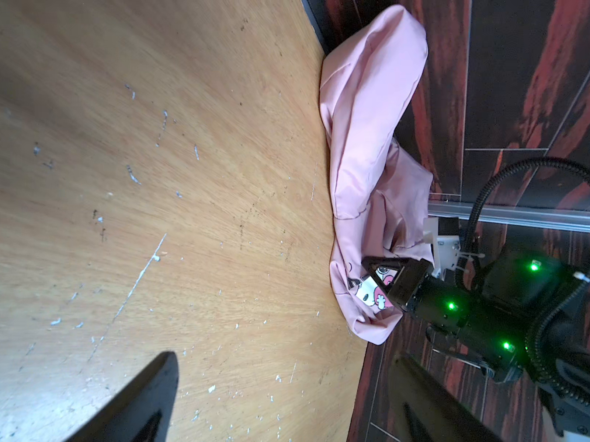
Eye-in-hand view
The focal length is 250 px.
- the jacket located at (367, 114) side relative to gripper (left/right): right
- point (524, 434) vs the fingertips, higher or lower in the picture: lower
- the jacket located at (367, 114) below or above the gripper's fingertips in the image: above
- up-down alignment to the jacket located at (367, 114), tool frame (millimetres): up by 65
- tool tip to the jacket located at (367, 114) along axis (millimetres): 266
